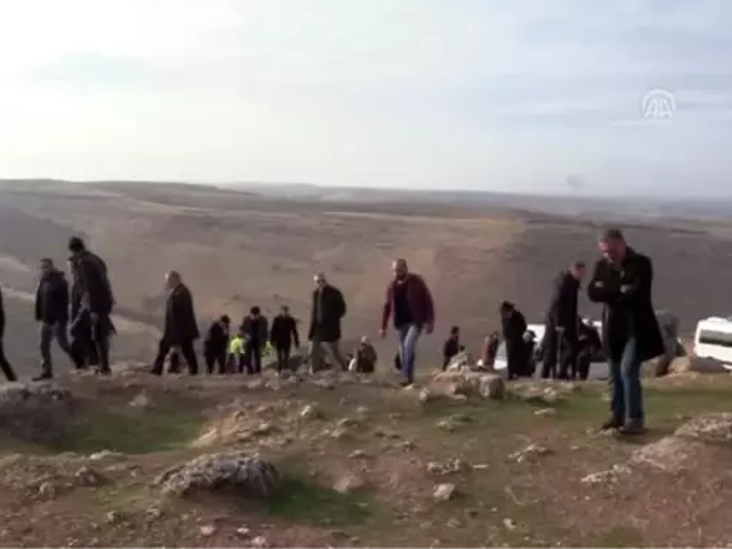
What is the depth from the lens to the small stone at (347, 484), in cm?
746.9
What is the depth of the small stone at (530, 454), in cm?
806.2
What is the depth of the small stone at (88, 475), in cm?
742.2
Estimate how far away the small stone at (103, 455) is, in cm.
813.7
